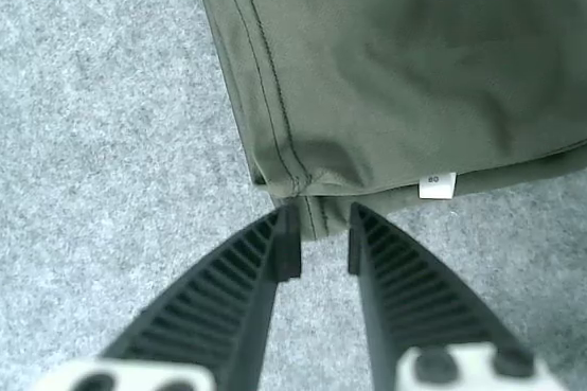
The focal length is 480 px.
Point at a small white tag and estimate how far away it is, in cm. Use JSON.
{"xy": [440, 184], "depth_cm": 22.4}
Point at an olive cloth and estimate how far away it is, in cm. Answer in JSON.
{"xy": [411, 31], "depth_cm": 21.9}
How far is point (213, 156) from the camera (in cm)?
23.7
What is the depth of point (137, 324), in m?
0.086
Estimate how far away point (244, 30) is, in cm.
22.7
